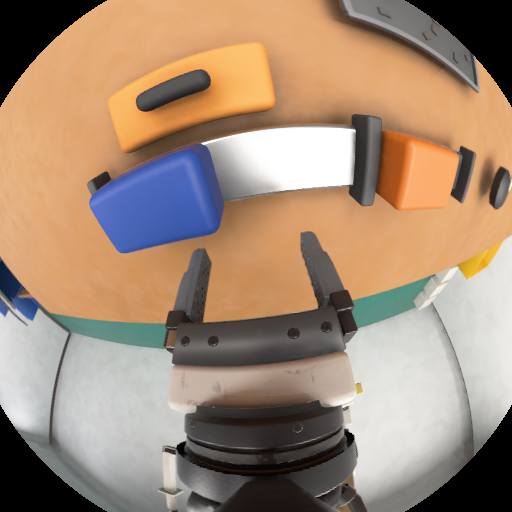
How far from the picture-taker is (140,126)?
0.089m

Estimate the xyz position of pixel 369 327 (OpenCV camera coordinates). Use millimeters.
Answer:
(2116, 1333, 2677)

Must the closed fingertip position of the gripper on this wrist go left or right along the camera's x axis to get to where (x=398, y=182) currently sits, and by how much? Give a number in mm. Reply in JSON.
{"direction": "right", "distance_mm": 99}

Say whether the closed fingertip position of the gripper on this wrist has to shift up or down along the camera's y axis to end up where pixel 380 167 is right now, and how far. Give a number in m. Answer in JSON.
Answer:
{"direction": "up", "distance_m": 0.062}

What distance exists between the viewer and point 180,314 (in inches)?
3.31

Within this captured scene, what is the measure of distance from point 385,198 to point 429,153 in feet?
0.172

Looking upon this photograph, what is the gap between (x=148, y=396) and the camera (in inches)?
87.68

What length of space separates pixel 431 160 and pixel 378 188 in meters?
0.052

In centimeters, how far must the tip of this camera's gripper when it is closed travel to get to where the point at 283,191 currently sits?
5.2

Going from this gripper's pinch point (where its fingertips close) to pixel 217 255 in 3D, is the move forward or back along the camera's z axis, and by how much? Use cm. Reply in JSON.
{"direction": "forward", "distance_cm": 8.2}

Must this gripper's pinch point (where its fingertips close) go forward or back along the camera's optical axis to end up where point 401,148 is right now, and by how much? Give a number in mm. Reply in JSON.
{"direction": "back", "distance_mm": 58}

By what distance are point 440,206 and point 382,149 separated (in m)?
0.075

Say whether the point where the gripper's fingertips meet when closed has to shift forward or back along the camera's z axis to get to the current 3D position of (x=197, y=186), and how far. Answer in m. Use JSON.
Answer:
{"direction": "back", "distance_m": 0.047}

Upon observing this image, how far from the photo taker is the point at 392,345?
7.490ft

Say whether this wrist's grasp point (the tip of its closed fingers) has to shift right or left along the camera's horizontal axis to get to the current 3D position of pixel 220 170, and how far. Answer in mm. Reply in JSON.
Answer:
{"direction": "left", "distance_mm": 24}

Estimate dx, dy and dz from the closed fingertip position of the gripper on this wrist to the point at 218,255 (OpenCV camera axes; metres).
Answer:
(-0.043, 0.005, 0.082)

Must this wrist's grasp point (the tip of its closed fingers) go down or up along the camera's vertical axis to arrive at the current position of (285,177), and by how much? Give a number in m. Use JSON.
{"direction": "up", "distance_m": 0.055}

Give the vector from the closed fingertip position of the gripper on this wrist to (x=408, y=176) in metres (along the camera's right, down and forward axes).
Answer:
(0.101, -0.046, -0.053)

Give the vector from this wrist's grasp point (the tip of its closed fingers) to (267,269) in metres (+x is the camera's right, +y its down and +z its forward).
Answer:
(0.017, 0.023, 0.104)

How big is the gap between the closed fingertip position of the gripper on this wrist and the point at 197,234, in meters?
0.043
